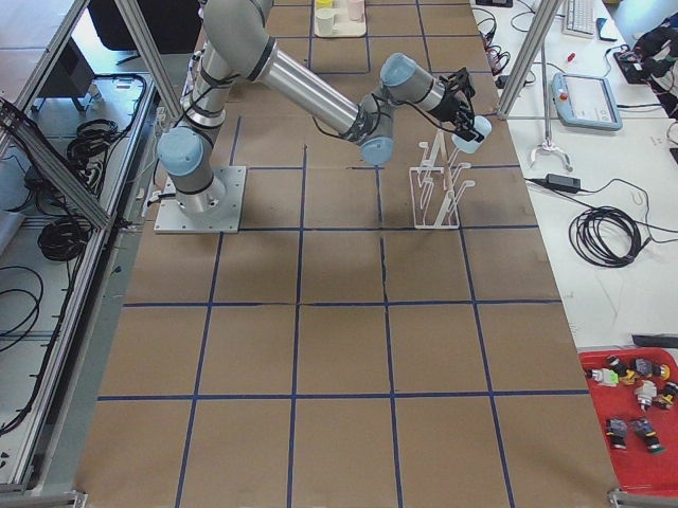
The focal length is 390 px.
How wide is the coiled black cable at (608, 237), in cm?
22.9
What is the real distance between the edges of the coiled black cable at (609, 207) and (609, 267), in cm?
21.6
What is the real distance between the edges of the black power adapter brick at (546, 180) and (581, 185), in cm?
11.7
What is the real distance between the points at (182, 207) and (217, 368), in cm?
50.2
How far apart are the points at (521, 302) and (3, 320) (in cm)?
208.1
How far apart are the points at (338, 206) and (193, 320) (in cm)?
53.3
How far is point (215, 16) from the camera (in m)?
0.737
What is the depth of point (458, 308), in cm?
105.1
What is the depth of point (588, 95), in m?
1.529
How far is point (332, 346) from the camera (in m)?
1.006
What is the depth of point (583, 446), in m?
0.884
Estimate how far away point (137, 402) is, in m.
0.938
